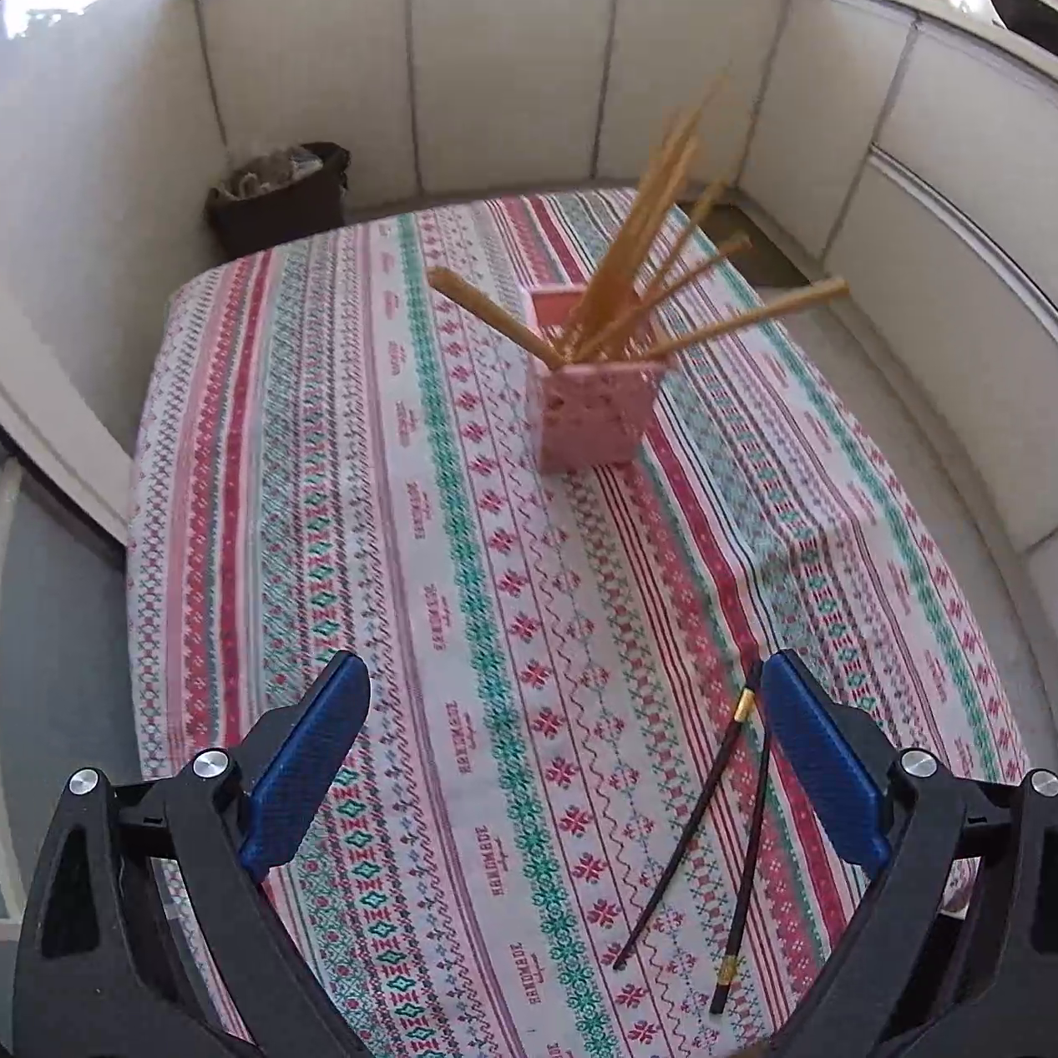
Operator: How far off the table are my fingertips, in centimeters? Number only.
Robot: 15.1
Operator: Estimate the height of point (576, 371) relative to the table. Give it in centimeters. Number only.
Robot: 9.4
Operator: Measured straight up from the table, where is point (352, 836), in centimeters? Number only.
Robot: 0.0
